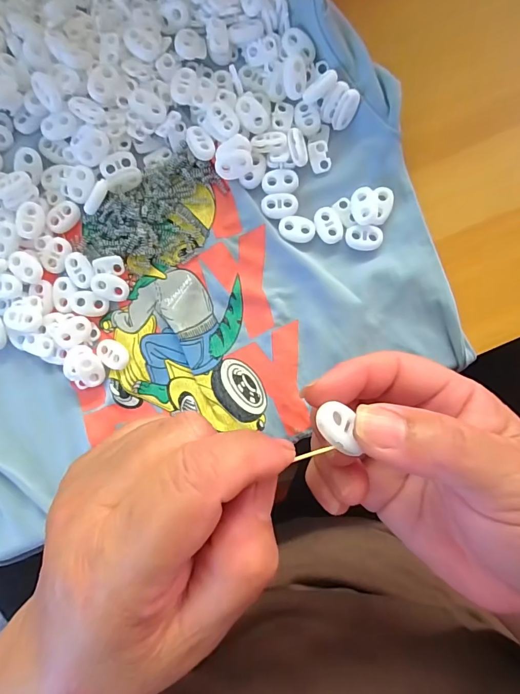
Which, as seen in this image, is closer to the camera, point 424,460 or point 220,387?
point 424,460

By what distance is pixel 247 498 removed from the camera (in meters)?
0.127

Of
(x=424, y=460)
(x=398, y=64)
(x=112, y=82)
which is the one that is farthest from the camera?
(x=398, y=64)

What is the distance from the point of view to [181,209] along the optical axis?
246 mm

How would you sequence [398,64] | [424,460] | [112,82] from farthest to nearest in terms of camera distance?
[398,64]
[112,82]
[424,460]

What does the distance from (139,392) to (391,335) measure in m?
0.159

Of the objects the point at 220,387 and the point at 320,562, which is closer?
the point at 220,387

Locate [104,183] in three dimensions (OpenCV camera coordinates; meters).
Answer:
(-0.094, -0.099, 0.237)

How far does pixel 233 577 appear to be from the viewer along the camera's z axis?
0.117 metres

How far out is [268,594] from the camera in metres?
0.255

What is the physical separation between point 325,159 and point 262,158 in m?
0.039

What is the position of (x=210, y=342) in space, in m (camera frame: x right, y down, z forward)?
(-0.031, -0.003, 0.244)

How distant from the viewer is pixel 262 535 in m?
0.124

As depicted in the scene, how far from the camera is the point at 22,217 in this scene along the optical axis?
0.235m

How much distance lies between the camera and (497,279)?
247 mm

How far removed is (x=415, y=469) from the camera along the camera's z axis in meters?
0.130

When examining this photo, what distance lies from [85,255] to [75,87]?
98 millimetres

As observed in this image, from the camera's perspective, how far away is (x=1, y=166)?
0.805 feet

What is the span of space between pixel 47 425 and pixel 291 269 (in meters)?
0.180

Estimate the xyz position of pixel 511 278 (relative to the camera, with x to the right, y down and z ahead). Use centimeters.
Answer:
(15.8, -4.3, 24.5)

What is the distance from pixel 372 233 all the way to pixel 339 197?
0.031 metres

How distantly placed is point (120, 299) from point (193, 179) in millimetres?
87
